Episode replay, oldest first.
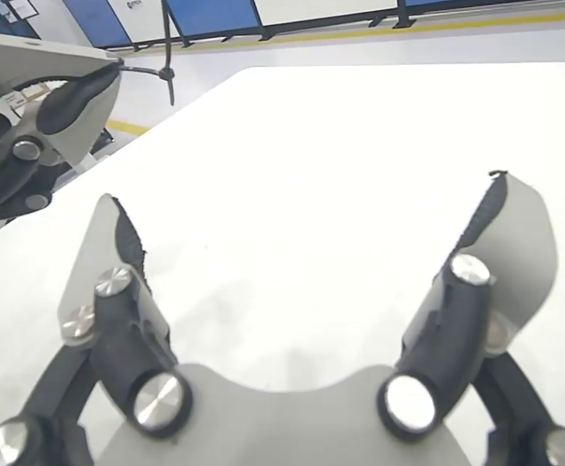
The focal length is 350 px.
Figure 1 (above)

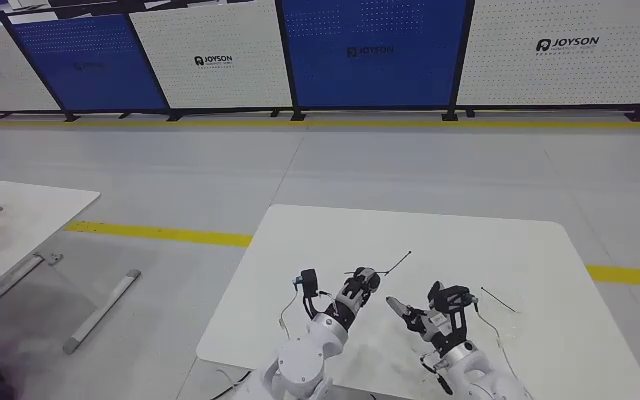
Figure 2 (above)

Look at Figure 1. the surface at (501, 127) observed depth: 1.0 feet
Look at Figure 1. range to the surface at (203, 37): 10.9 feet
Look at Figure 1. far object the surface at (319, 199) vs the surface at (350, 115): the surface at (350, 115)
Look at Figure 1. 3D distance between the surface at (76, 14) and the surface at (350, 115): 18.9 feet
